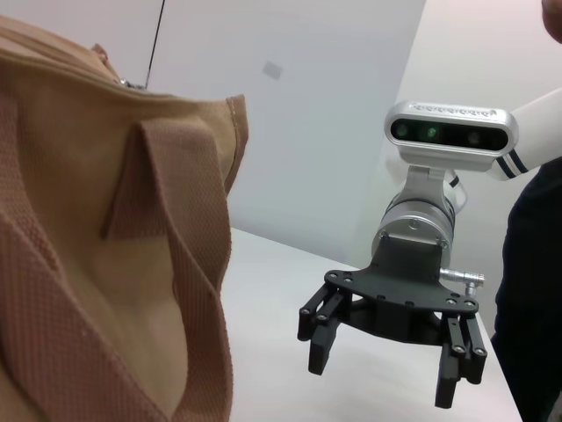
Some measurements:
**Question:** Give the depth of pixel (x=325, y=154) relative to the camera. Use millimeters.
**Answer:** around 848 mm

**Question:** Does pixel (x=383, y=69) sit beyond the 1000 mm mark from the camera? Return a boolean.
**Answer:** false

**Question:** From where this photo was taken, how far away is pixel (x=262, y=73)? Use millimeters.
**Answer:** around 831 mm

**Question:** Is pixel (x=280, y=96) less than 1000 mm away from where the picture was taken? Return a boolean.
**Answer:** true

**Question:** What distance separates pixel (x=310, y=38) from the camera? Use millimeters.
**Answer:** around 810 mm

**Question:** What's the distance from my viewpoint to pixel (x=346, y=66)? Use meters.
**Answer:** around 0.81 m

